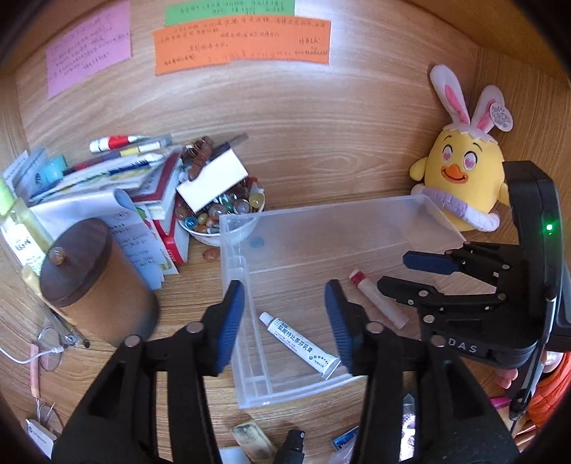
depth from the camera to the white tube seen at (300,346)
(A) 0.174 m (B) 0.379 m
(A) 0.174 m
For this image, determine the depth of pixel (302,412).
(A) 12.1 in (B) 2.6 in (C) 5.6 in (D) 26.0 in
(C) 5.6 in
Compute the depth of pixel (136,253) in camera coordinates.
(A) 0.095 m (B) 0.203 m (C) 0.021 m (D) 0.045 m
(B) 0.203 m
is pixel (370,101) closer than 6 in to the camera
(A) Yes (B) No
(B) No
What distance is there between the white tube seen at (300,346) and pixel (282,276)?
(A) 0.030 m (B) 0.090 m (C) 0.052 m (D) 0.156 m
(B) 0.090 m
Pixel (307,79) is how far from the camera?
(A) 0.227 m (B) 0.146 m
(A) 0.227 m
